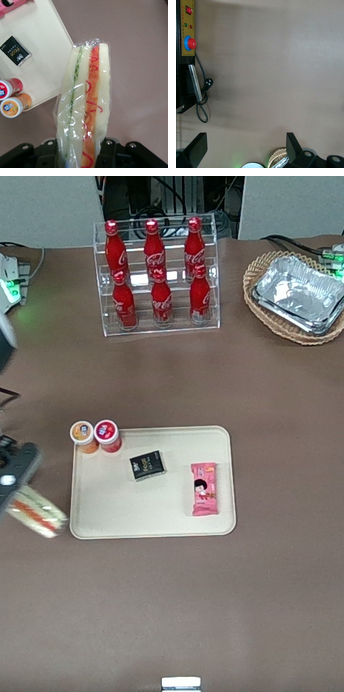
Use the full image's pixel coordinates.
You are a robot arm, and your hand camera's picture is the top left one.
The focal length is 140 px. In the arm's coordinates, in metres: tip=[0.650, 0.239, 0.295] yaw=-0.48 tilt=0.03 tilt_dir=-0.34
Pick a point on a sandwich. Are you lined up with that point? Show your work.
Sandwich: pixel (84, 112)
Spot straight below the gripper: (83, 130)
Offset right in the picture: about 0.003 m
Offset up in the picture: about 0.033 m
Picture right, in the arm's axes = (cos(yaw), sin(yaw)) = (cos(-0.48), sin(-0.48)) = (0.887, -0.462)
Picture up, in the arm's axes = (-sin(yaw), cos(yaw)) = (0.462, 0.887)
Move = offset right * picture right + offset up * picture up = 0.003 * (0.887, -0.462) + 0.033 * (0.462, 0.887) = (0.018, 0.028) m
Goal = tip + move = (0.650, 0.239) + (0.018, 0.028) = (0.668, 0.267) m
Length of the move = sqrt(0.018^2 + 0.028^2) = 0.033 m
Lined up (within 0.02 m)? 0.033 >= 0.02, so no
